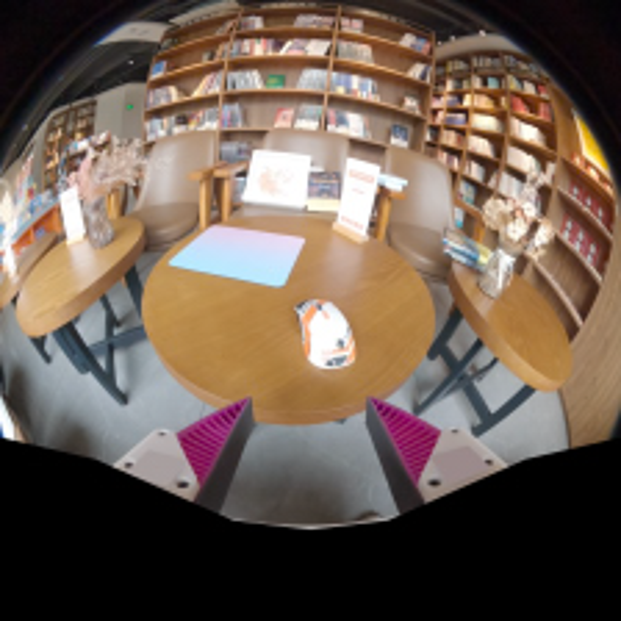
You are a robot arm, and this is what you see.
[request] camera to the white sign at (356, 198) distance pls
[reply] 57 centimeters
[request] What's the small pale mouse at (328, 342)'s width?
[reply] 6 centimeters
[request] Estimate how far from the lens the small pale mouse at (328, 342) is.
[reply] 31 centimeters
